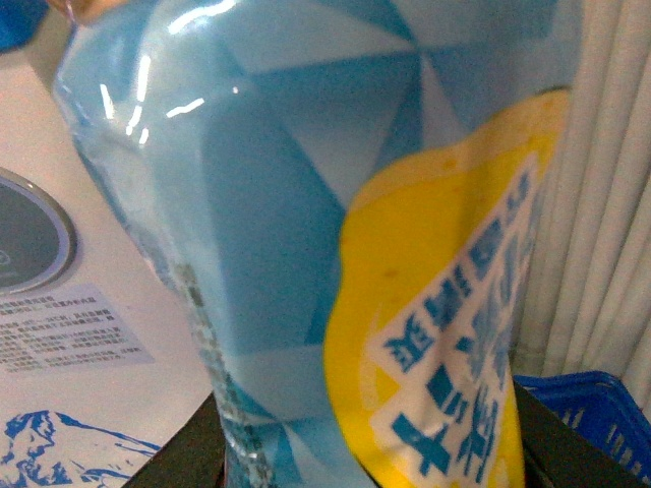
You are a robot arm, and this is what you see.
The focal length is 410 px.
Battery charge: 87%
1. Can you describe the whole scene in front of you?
A shiny package with blue, white and yellow patterns fills the middle of the view, close to my dark gripper. Behind it on the left is a white surface with printed text and a blue drawing. On the right are pale vertical folds like a curtain, with part of a blue basket below them.
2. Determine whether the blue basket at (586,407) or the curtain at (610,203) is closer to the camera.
curtain
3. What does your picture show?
It shows a close-up of a glossy, colorful package at my gripper, with a printed white surface, a pale curtain and a blue basket behind it.
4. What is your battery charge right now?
My battery charge is 87%.
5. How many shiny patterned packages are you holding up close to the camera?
Just one.
